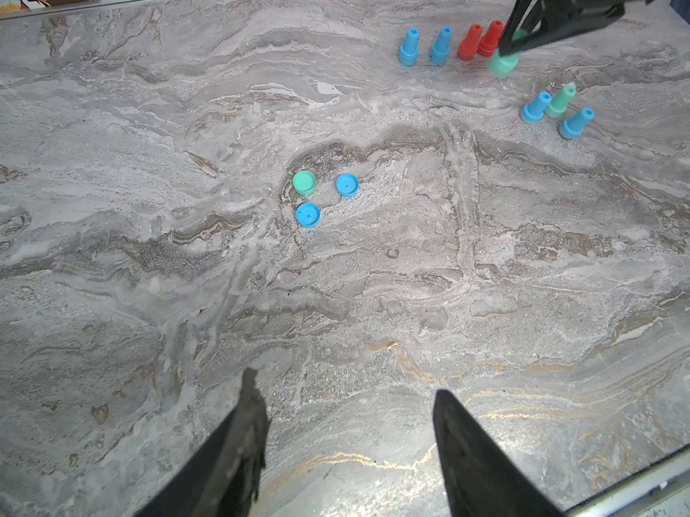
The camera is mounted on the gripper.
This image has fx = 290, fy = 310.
Input: Which is nearer to the camera, would you say: the red stamps at x=469, y=42 or the green cap at x=305, y=182?
Output: the green cap
Input: Which is farther out, pixel x=442, y=374 or pixel x=466, y=150?
Output: pixel x=466, y=150
Input: Please give distance of the red stamps at x=469, y=42 from the green cap at x=305, y=182.
Output: 12.2 inches
Input: How far is pixel x=97, y=126 from me, looking through this camera?
Output: 13.9 inches
Input: If you stretched a string from pixel x=466, y=150 straight to pixel x=97, y=126, how long would it be?
Output: 18.0 inches
Input: please estimate depth for pixel x=437, y=436
Output: 3.9 inches
Input: Give the depth of pixel x=659, y=121 relative to the camera.
Output: 15.4 inches
